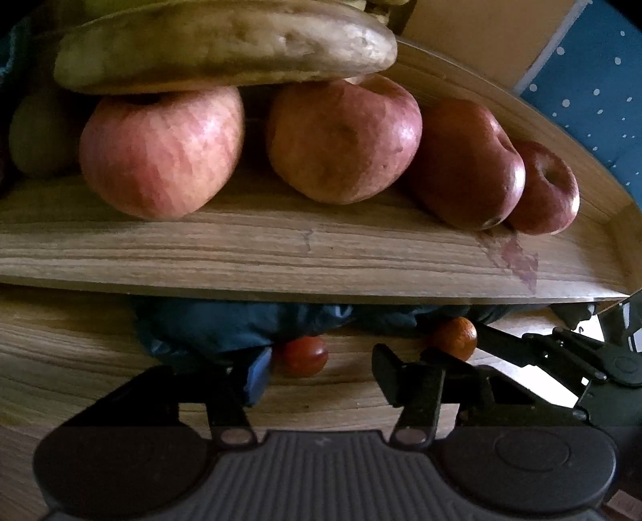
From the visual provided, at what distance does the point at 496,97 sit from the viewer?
13.1 cm

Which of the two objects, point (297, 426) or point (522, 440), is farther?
point (297, 426)

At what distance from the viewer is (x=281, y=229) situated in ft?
0.396

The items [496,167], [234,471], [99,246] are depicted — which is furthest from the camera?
[496,167]

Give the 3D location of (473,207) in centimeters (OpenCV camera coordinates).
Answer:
(7.9, -3.4, 13.8)

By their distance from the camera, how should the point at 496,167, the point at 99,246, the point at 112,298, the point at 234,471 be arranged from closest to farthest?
the point at 234,471, the point at 99,246, the point at 496,167, the point at 112,298

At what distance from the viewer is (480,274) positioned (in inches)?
5.81

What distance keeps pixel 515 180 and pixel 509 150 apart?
1.8 centimetres

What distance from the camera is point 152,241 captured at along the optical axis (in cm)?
10.2

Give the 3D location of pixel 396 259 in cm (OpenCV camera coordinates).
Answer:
(3.4, -0.5, 13.3)

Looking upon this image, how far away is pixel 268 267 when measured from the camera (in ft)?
0.372

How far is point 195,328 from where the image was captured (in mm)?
129

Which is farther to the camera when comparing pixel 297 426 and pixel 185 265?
pixel 297 426

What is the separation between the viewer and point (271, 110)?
4.53 inches

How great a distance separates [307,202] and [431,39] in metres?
0.115

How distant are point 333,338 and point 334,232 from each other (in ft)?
0.254

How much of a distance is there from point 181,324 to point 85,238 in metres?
0.062

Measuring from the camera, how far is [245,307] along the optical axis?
0.127m

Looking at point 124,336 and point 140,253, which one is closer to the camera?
point 140,253

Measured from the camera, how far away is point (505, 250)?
163 mm

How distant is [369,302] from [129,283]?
10.0cm

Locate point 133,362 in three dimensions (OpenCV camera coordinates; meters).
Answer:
(-0.108, 0.052, 0.135)
